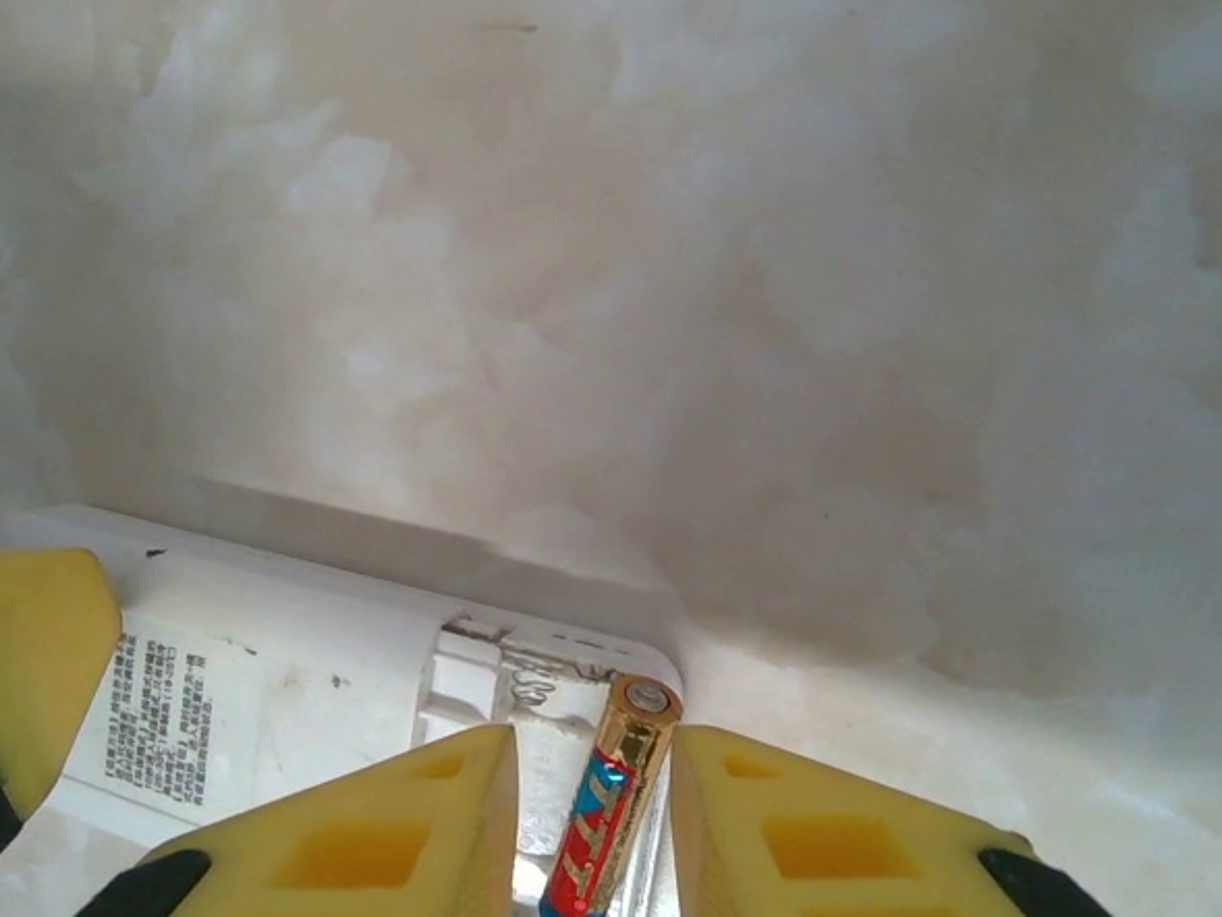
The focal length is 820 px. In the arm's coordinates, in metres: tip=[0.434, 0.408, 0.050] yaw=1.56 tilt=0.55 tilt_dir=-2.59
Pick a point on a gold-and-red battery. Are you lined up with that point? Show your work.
Gold-and-red battery: at (642, 712)
Where the gripper would land: (640, 714)
Offset right in the picture ≈ 0.000 m
Offset up in the picture ≈ 0.000 m
Picture right, in the arm's axes = (cos(yaw), sin(yaw)) = (cos(1.56), sin(1.56)) = (0.011, 1.000)
Picture up, in the arm's axes = (-sin(yaw), cos(yaw)) = (-1.000, 0.011)
Move = offset right · picture right + offset up · picture up = 0.000 · (0.011, 1.000) + 0.000 · (-1.000, 0.011) = (0.000, 0.000) m
Target = tip + move = (0.434, 0.408) + (0.000, 0.000) = (0.434, 0.408) m
Length of the move = √(0.000² + 0.000²) = 0.000 m
Lined up (within 0.02 m)? 0.000 < 0.02, so yes
